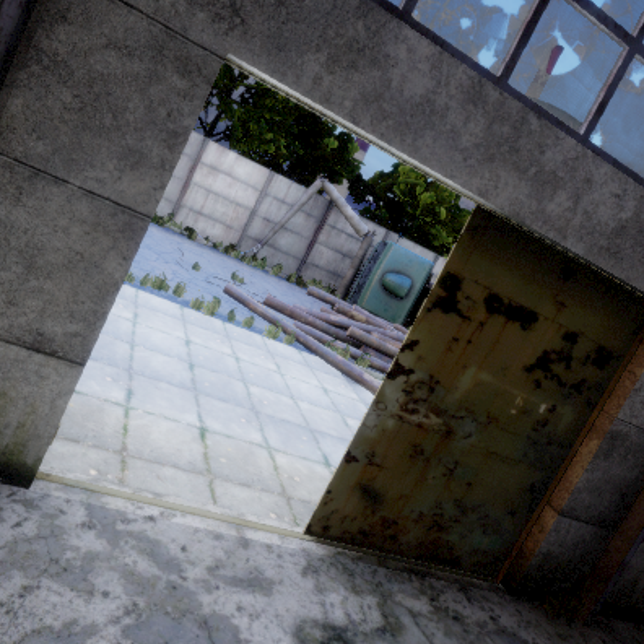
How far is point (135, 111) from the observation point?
3637 millimetres

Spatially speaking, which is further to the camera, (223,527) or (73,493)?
(223,527)

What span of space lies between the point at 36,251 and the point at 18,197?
412 millimetres

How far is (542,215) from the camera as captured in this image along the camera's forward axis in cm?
505

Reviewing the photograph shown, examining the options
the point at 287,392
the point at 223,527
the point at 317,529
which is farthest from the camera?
the point at 287,392

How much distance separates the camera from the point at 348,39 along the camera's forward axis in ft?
12.8

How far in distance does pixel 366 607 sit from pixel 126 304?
681 cm

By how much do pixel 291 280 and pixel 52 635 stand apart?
705 inches

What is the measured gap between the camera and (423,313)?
528cm

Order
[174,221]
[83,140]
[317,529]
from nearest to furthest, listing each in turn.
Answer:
1. [83,140]
2. [317,529]
3. [174,221]

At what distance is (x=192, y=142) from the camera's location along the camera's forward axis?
19.4 meters

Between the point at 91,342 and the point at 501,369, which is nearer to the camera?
the point at 91,342

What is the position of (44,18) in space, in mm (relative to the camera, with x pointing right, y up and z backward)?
(-1893, 2071, -3256)

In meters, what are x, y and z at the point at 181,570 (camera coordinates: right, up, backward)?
(-1.17, -2.01, -4.52)

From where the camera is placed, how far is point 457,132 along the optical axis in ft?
14.7

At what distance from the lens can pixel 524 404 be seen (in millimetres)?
6126

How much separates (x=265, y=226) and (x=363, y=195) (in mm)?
7866

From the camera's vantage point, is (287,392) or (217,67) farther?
(287,392)

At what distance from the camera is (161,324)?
32.0ft

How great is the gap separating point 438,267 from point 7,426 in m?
22.2

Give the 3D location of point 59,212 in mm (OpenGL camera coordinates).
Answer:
(-1962, 829, -3730)

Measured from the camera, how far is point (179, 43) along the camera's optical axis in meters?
3.56

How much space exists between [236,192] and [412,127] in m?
17.2
